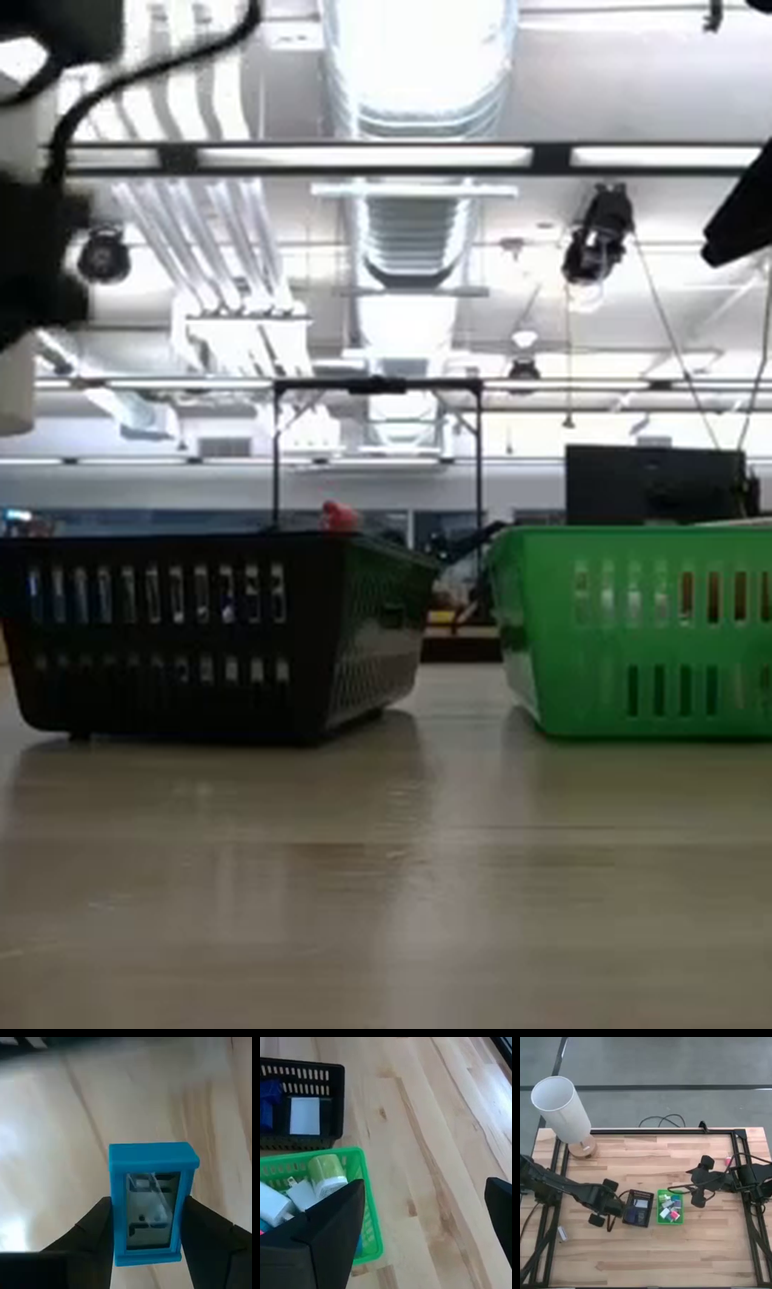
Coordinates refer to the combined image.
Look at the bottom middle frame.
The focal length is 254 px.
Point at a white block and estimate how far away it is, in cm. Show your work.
Location: (304, 1115)
Opposite edges: (290, 1116), (319, 1116)
Size in pixels = 319 - 290 = 29 px
Actual size ~ 3.4 cm
Depth = focal length * actual size / size in pixels = 254 * 3.4 / 29 = 29.8 cm
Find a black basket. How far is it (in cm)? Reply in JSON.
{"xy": [262, 1100], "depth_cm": 29.9}
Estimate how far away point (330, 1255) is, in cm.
6.9
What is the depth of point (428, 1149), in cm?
35.5
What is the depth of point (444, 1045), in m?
0.480
